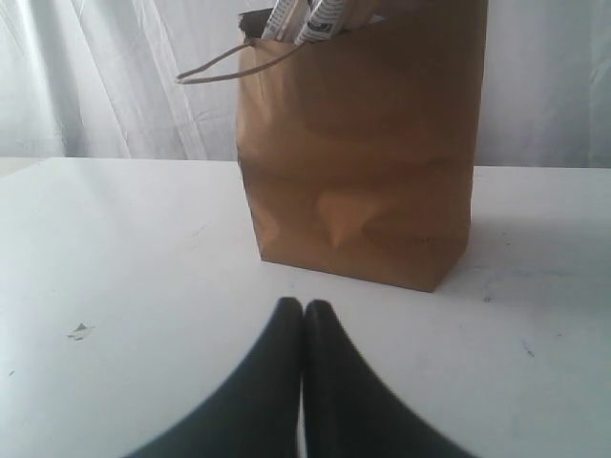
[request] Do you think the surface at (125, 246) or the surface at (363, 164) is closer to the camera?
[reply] the surface at (363, 164)
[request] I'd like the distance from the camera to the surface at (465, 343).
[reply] 39.6 cm
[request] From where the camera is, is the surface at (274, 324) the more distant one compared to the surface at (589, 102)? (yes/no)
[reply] no
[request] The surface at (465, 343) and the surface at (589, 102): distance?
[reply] 50.2 cm
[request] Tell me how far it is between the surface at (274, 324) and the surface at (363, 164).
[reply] 35.6 cm
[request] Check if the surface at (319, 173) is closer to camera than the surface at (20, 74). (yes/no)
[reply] yes
